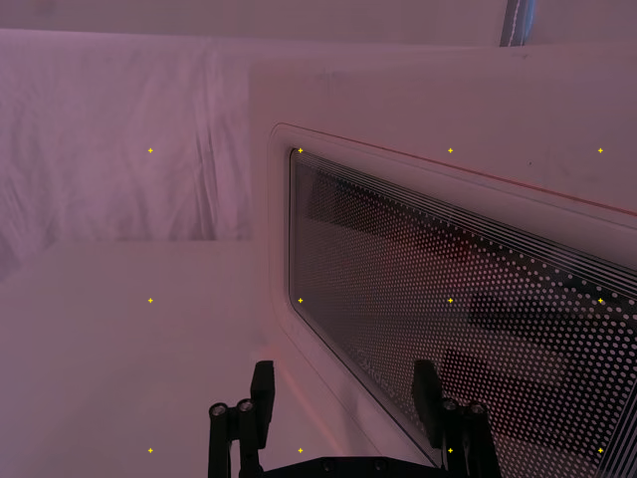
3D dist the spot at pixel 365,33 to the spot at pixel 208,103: 0.411 metres
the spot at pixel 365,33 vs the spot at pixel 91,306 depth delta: 0.380 metres
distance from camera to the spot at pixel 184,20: 0.790 metres
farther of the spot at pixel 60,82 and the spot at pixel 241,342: the spot at pixel 60,82
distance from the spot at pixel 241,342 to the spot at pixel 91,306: 0.196 metres
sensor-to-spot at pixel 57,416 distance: 0.306 metres
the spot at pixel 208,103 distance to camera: 0.617 metres
